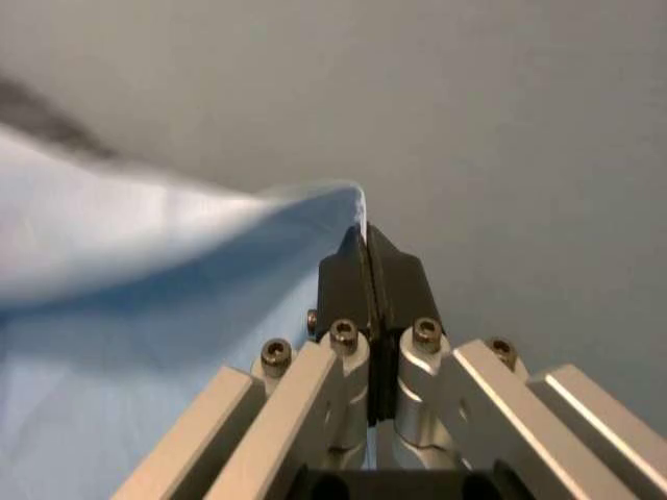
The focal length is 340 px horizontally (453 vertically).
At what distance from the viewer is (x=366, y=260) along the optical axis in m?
0.120

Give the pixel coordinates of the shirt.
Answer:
(156,261)
